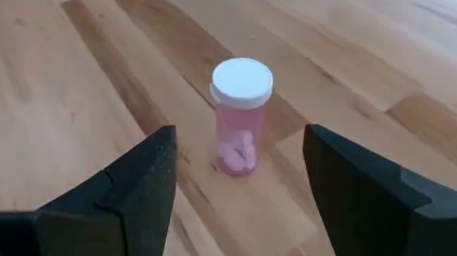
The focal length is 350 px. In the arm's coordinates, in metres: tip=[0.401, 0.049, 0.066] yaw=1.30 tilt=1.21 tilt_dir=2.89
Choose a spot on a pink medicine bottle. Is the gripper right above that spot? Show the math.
Pink medicine bottle: at (243, 77)
Going straight down, the gripper lands at: (243, 244)
Gap right in the picture ≈ 0.001 m
Gap up in the picture ≈ 0.043 m
Picture right, in the arm's axes = (cos(yaw), sin(yaw)) = (cos(1.30), sin(1.30)) = (0.267, 0.964)
Picture up, in the arm's axes = (-sin(yaw), cos(yaw)) = (-0.964, 0.267)
Move = gap right * picture right + gap up * picture up = 0.001 * (0.267, 0.964) + 0.043 * (-0.964, 0.267) = (-0.041, 0.012) m
Target = tip + move = (0.401, 0.049) + (-0.041, 0.012) = (0.360, 0.061) m
Distance to move = sqrt((-0.041)^2 + 0.012^2) = 0.043 m
Lined up (within 0.02 m)? 0.043 >= 0.02, so no
